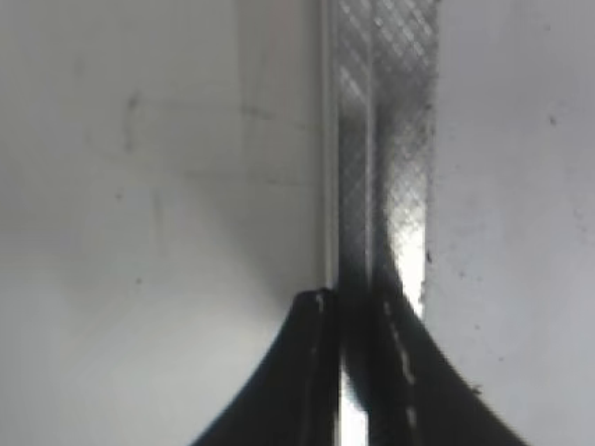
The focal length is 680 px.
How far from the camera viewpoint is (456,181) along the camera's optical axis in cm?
11.7

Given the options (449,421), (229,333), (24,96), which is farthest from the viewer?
(229,333)

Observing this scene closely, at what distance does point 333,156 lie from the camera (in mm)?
112

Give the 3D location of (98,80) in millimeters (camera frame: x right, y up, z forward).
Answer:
(-31, 22, 107)

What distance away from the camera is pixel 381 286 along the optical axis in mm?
119

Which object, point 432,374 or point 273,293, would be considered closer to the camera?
point 432,374

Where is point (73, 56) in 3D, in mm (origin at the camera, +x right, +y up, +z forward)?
(-34, 26, 105)

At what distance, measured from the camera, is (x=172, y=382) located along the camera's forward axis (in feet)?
0.430

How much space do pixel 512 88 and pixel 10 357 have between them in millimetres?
98

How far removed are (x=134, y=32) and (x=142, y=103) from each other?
0.011 meters

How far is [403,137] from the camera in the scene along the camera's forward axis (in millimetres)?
111

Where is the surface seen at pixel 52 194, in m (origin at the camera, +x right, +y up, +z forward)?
(-0.040, 0.005, 0.114)

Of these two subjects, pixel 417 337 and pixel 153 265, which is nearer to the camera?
pixel 417 337

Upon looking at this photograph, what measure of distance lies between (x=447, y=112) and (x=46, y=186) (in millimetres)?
67

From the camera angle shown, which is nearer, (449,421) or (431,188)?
(449,421)

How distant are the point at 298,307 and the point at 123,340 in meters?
0.035

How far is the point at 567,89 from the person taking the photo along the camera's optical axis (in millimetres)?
114

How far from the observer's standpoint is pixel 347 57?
0.344 feet

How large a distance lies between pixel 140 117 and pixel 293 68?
0.026 m

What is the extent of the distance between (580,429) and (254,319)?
73 mm

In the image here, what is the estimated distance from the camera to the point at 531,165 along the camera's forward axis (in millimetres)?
118

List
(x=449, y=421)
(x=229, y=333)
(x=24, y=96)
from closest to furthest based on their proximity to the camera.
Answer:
1. (x=449, y=421)
2. (x=24, y=96)
3. (x=229, y=333)

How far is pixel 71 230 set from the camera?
4.61 inches
